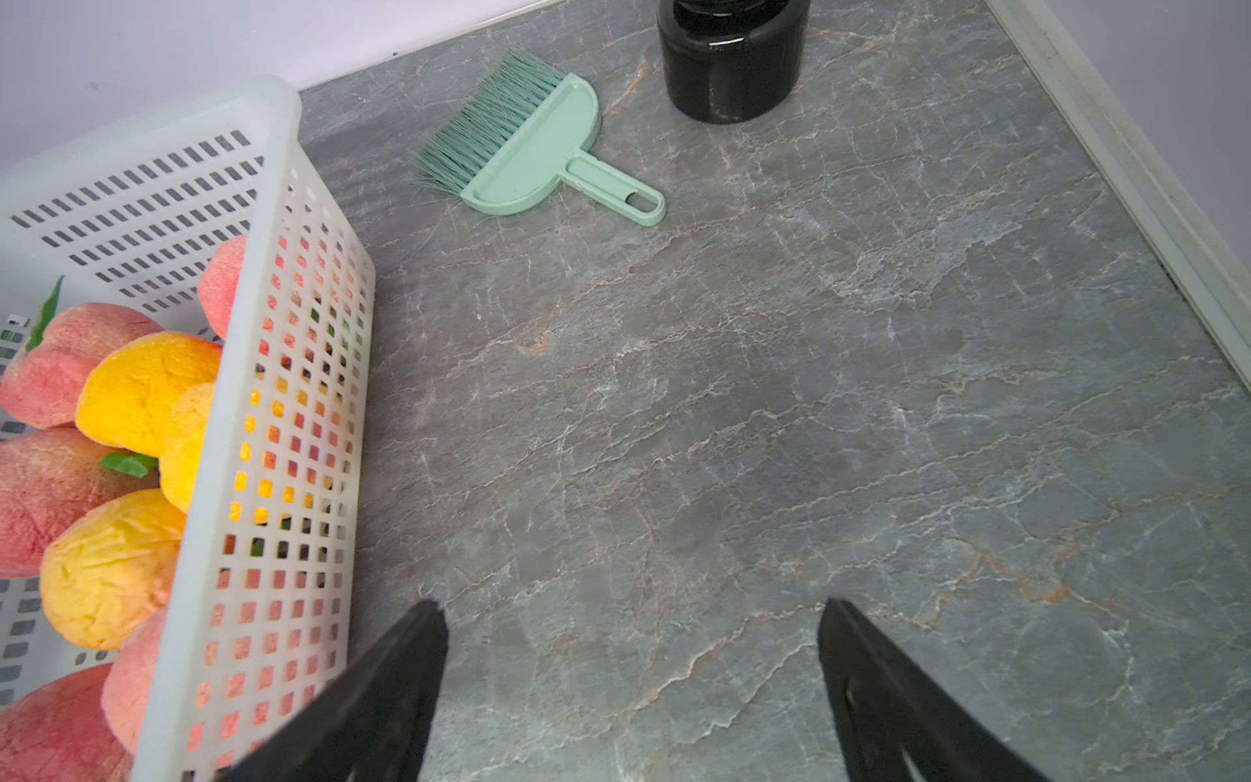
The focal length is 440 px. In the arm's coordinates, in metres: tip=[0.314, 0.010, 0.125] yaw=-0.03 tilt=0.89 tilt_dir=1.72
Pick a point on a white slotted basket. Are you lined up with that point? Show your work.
White slotted basket: at (119, 213)
Going straight down, the gripper lands at: (685, 605)
Offset right in the image: about -0.329 m
Offset up in the image: about 0.200 m
Image right, in the arm's axes = (cos(yaw), sin(yaw)) = (cos(-0.03), sin(-0.03)) = (1.000, -0.030)
Image up, in the arm's axes = (-sin(yaw), cos(yaw)) = (0.030, 1.000)
Move = offset right * image right + offset up * image up = -0.329 * (1.000, -0.030) + 0.200 * (0.030, 1.000) = (-0.323, 0.210) m
New position = tip + move = (0.314, 0.010) + (-0.323, 0.210) = (-0.009, 0.220) m
Length of the move = sqrt((-0.323)^2 + 0.210^2) = 0.385 m
Lined up (within 0.02 m)? 0.385 >= 0.02, so no
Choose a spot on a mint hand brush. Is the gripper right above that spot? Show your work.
Mint hand brush: at (505, 150)
Going straight down, the gripper lands at: (685, 605)
Offset right in the image: about -0.112 m
Offset up in the image: about 0.269 m
Image right, in the arm's axes = (cos(yaw), sin(yaw)) = (cos(-0.03), sin(-0.03)) = (1.000, -0.030)
Image up, in the arm's axes = (-sin(yaw), cos(yaw)) = (0.030, 1.000)
Move = offset right * image right + offset up * image up = -0.112 * (1.000, -0.030) + 0.269 * (0.030, 1.000) = (-0.104, 0.272) m
New position = tip + move = (0.314, 0.010) + (-0.104, 0.272) = (0.210, 0.282) m
Length of the move = sqrt((-0.104)^2 + 0.272^2) = 0.291 m
Lined up (within 0.02 m)? 0.291 >= 0.02, so no
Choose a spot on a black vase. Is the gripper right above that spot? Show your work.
Black vase: at (732, 44)
Going straight down, the gripper lands at: (685, 605)
Offset right in the image: about 0.044 m
Offset up in the image: about 0.268 m
Image right, in the arm's axes = (cos(yaw), sin(yaw)) = (cos(-0.03), sin(-0.03)) = (1.000, -0.030)
Image up, in the arm's axes = (-sin(yaw), cos(yaw)) = (0.030, 1.000)
Move = offset right * image right + offset up * image up = 0.044 * (1.000, -0.030) + 0.268 * (0.030, 1.000) = (0.052, 0.267) m
New position = tip + move = (0.314, 0.010) + (0.052, 0.267) = (0.366, 0.277) m
Length of the move = sqrt(0.052^2 + 0.267^2) = 0.272 m
Lined up (within 0.02 m)? 0.272 >= 0.02, so no
